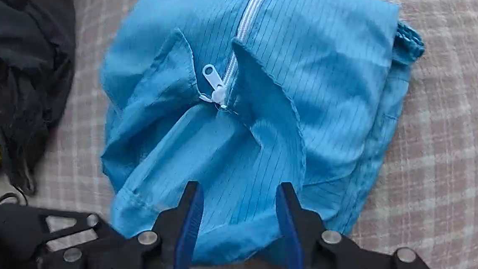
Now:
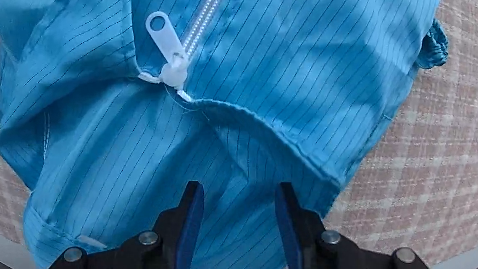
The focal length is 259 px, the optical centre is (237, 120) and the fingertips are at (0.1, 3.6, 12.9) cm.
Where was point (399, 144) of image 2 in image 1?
[421, 144]
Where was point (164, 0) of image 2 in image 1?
[211, 58]
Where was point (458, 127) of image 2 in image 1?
out of view
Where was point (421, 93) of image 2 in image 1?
[427, 94]
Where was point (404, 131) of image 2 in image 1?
[422, 131]
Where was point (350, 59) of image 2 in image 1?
[332, 65]
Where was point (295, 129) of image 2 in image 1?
[307, 125]
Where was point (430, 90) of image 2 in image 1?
[435, 89]
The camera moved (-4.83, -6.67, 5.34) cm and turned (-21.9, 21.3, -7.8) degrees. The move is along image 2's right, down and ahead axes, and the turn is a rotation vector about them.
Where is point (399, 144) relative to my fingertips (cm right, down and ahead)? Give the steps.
In image 1: (421, 144)
Lens distortion: too large to triangulate
Depth ≈ 19.2 cm
Right of the camera ≈ 14.1 cm
Down from the camera ≈ 2.1 cm
From the fingertips = (right, down, depth) − fingertips = (14.1, 2.1, 19.2) − (0.1, 3.6, 12.9) = (14.0, -1.5, 6.3) cm
Between the fingers? no
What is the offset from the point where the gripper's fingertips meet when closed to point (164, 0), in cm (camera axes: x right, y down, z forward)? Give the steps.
In image 1: (211, 58)
Lens distortion: too large to triangulate
Depth ≈ 11.8 cm
Right of the camera ≈ -3.7 cm
Down from the camera ≈ -6.1 cm
From the fingertips = (right, down, depth) − fingertips = (-3.7, -6.1, 11.8) − (0.1, 3.6, 12.9) = (-3.8, -9.7, -1.1) cm
Between the fingers? no
